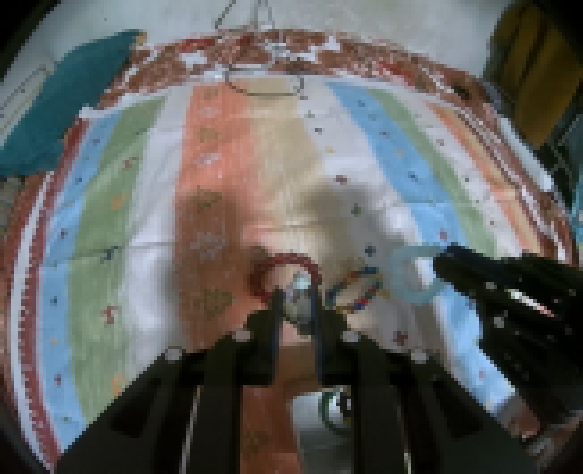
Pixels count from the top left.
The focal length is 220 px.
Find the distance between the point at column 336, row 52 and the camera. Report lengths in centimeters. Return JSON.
{"value_cm": 53.3}
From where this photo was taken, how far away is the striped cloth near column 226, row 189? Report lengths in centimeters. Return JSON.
{"value_cm": 27.6}
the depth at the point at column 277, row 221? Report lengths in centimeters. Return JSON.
{"value_cm": 26.7}
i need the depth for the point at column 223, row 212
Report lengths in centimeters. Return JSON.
{"value_cm": 26.1}
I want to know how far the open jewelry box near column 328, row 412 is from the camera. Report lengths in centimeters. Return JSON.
{"value_cm": 17.3}
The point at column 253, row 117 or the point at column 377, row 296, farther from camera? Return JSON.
{"value": "point at column 253, row 117"}
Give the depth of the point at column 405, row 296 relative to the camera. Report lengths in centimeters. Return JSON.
{"value_cm": 24.3}
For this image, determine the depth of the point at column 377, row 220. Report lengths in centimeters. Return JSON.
{"value_cm": 28.3}
